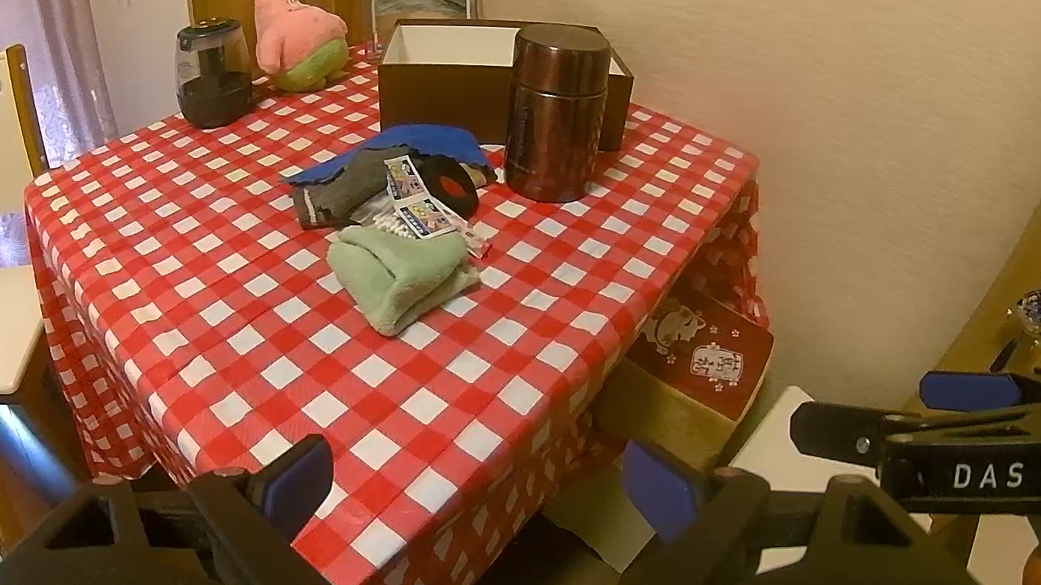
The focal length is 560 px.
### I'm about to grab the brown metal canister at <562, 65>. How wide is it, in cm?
10.4 cm.

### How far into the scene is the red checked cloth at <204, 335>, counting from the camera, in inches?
18.6 in.

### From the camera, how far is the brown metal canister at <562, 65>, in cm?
54.6 cm.

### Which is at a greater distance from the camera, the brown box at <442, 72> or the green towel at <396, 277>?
The brown box.

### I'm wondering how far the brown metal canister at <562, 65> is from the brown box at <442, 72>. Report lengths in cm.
19.6 cm.

